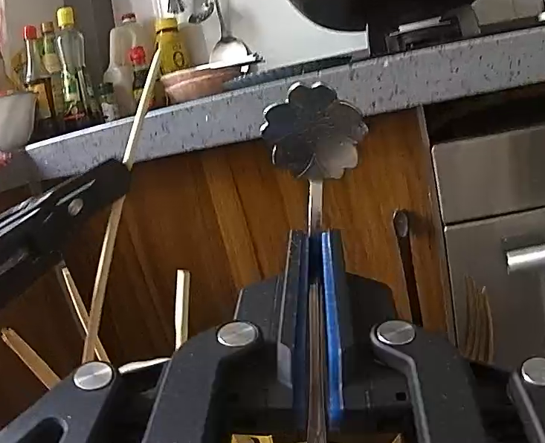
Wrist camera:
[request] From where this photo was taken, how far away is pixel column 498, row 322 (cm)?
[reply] 42.3
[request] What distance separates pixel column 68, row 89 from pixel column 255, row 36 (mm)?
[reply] 430
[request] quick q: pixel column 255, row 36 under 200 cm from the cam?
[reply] Yes.
